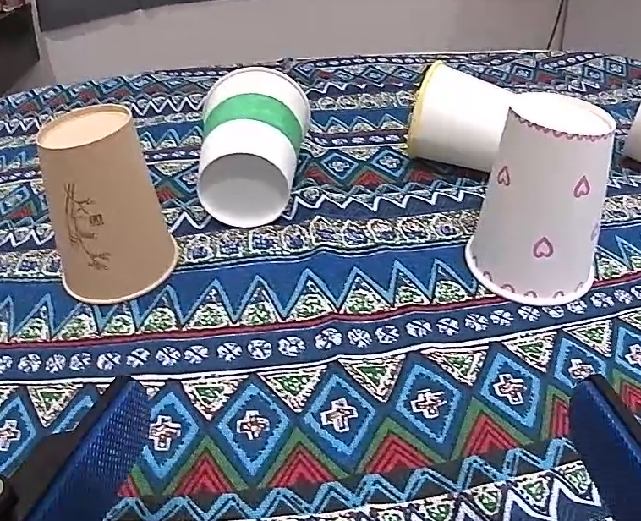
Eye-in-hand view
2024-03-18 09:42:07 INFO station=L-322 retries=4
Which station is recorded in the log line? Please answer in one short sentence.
The station recorded in the log line is L-322.

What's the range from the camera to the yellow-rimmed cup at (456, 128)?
322 mm.

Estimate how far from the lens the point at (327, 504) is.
168 mm.

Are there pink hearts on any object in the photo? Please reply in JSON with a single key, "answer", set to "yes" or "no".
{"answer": "yes"}

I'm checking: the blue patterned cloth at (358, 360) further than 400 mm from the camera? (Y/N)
N.

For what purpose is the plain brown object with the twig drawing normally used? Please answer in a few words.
Holding drinks

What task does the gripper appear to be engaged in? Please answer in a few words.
Handling or arranging paper cups

